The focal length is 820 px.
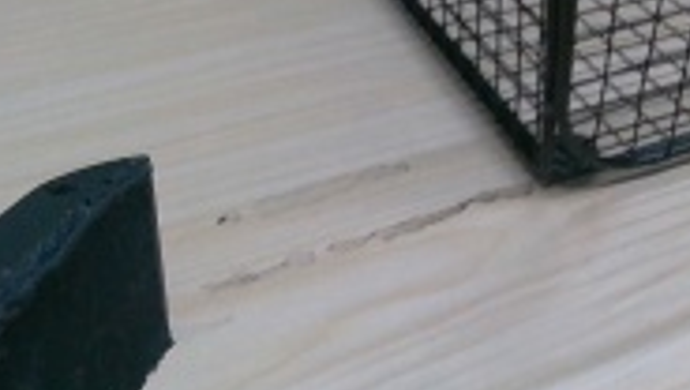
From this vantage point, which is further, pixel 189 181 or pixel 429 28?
pixel 429 28

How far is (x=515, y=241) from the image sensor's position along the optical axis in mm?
212

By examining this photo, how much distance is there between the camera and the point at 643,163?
0.223m

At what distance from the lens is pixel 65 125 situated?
0.878 ft

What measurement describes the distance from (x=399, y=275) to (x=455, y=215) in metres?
0.026

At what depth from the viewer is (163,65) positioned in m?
0.291

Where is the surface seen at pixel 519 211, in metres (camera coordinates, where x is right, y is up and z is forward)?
(0.048, -0.005, 0.220)

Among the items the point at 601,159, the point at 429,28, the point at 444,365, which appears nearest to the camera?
the point at 444,365

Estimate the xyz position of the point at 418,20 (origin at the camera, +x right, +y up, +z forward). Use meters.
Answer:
(0.027, 0.064, 0.295)

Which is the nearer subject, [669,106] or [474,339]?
[474,339]

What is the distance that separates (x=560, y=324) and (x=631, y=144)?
0.225ft

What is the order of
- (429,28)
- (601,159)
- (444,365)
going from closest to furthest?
(444,365) < (601,159) < (429,28)

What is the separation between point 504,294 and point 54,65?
18.5 centimetres

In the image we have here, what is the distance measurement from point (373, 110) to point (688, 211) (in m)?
0.102

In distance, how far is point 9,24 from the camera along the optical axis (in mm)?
322

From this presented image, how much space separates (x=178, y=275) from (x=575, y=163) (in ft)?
0.363

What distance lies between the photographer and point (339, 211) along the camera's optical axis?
22.7 centimetres

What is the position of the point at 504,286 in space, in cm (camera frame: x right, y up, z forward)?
(4.0, -2.3, 20.1)

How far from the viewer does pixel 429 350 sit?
0.189 meters

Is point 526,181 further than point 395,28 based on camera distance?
No

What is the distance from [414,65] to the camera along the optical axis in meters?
0.279

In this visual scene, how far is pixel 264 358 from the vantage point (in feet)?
0.630
